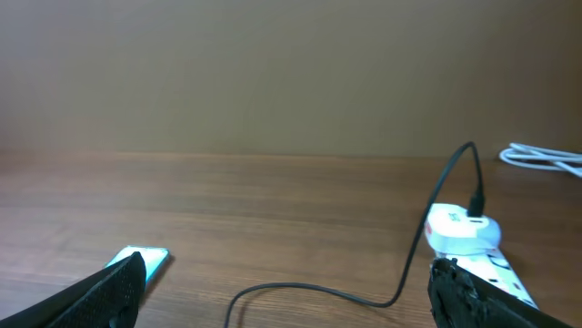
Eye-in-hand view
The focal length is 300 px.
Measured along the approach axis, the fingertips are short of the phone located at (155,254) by 0.215 metres.
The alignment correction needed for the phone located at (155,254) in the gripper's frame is 0.169 metres to the left and 0.186 metres down.
